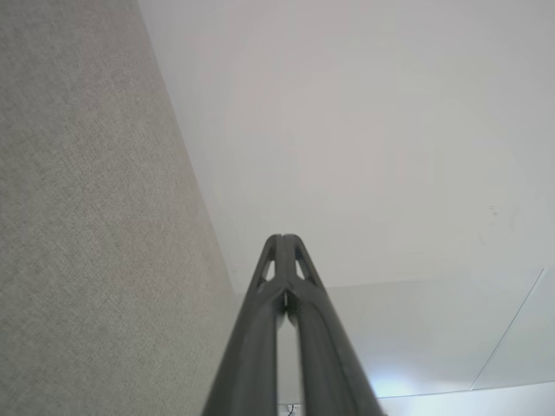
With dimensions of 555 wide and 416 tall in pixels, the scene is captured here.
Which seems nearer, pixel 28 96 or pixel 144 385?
pixel 28 96

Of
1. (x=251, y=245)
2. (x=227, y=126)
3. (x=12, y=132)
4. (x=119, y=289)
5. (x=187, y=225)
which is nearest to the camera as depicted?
(x=12, y=132)

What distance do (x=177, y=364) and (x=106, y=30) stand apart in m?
0.336

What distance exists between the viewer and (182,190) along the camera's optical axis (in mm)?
375

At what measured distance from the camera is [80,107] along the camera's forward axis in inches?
8.05

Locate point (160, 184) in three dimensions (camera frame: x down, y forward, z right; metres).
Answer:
(-0.026, 0.314, -0.127)

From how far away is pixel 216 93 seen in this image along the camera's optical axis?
1.767ft

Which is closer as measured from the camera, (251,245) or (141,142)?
(141,142)

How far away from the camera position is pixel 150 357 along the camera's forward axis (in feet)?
0.864

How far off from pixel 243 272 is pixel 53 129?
707mm

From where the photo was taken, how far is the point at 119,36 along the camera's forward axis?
266mm

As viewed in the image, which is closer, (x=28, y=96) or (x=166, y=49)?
(x=28, y=96)

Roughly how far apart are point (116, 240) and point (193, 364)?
0.206 meters

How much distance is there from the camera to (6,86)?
0.492ft

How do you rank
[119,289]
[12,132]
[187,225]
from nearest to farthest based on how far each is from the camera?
1. [12,132]
2. [119,289]
3. [187,225]

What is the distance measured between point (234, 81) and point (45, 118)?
0.398 m

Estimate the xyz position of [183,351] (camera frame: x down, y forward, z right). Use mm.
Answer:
(162, 328, -106)

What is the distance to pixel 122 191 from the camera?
244 mm

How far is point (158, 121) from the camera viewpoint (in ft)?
1.075

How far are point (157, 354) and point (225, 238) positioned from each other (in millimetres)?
490

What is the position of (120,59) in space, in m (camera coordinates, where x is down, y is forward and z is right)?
(-0.140, 0.263, -0.147)

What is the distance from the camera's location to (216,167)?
2.101ft

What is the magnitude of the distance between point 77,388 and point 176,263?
15.3cm
